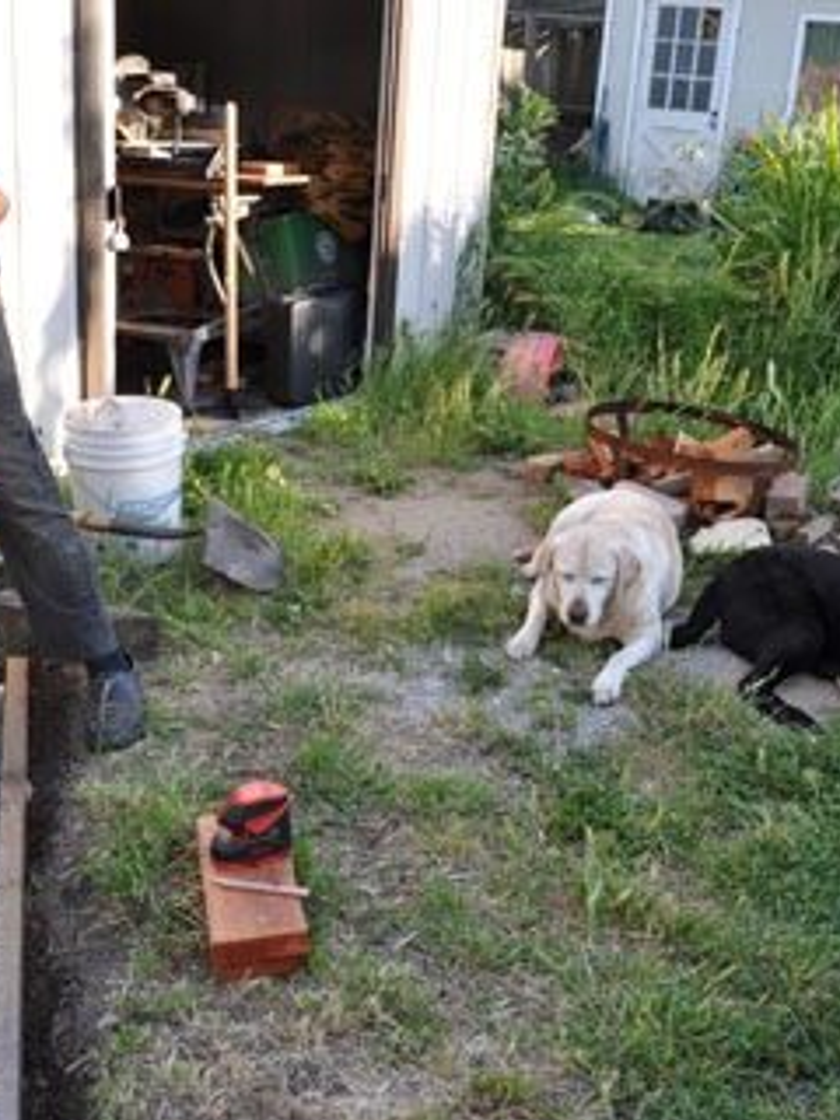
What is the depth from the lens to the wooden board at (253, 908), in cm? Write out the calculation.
Edge pixels: (211, 814), (230, 982)
Actual size across the view ≈ 32.0 cm
Size in the image = √((230 - 211)² + (982 - 814)²) = 169 px
Focal length ≈ 1320 px
Distance from the camera = focal length · actual size / size in the image = 1320 · 32.0 / 169 = 249.9 cm
